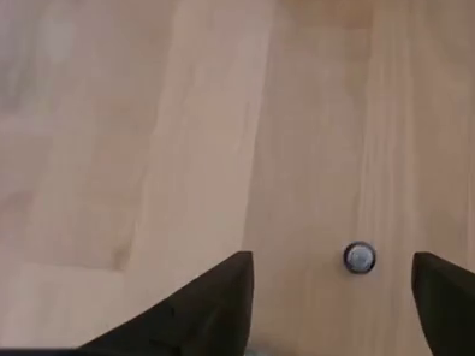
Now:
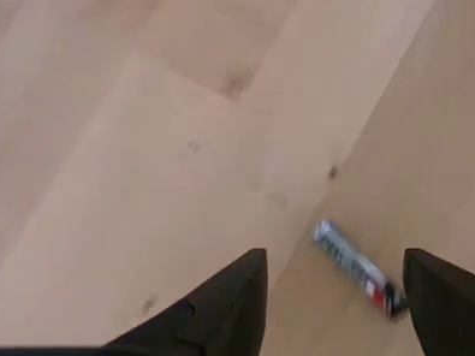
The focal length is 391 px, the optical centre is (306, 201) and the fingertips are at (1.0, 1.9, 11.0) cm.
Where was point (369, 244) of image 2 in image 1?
[283, 350]
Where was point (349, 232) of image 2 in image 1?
[262, 347]
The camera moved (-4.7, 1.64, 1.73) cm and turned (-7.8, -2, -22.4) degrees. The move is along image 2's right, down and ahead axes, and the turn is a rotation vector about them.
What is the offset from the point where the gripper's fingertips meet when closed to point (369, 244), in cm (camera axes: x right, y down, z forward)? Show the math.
In image 1: (283, 350)
Lens distortion: small
Without the rotation = (283, 350) rotated by (7.8, 2, 22.4) degrees = (254, 276)
Shift in x = 254 - 369 = -115 px
Pixels from centre = 254 - 306 = -52 px
Depth = (focal length · move right - pixels from centre · move ahead) / shift = (391 · (-4.7) - (-52) · 1.73) / (-115) = (-1837.7 - (-89.96)) / (-115) = -1747.74 / (-115) = 15.2 cm
Right of the camera = (x - centre x) · depth / focal length = (369 - 306) · 15.2 / 391 = 2.4 cm
Down from the camera = (y - centre y) · depth / focal length = (244 - 201) · 15.2 / 391 = 1.7 cm
From the fingertips = (right, down, depth) - fingertips = (2.4, 1.7, 15.2) - (1.0, 1.9, 11.0) = (1.4, -0.2, 4.2) cm
Between the fingers? no
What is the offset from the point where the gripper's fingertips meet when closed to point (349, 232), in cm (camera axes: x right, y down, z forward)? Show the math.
In image 1: (262, 347)
Lens distortion: small
Without the rotation = (262, 347) rotated by (7.8, 2, 22.4) degrees = (237, 266)
Shift in x = 237 - 349 = -112 px
Pixels from centre = 237 - 306 = -69 px
Depth = (focal length · move right - pixels from centre · move ahead) / shift = (391 · (-4.7) - (-69) · 1.73) / (-112) = (-1837.7 - (-119.37)) / (-112) = -1718.33 / (-112) = 15.3 cm
Right of the camera = (x - centre x) · depth / focal length = (349 - 306) · 15.3 / 391 = 1.7 cm
Down from the camera = (y - centre y) · depth / focal length = (232 - 201) · 15.3 / 391 = 1.2 cm
From the fingertips = (right, down, depth) - fingertips = (1.7, 1.2, 15.3) - (1.0, 1.9, 11.0) = (0.7, -0.7, 4.3) cm
Between the fingers? no
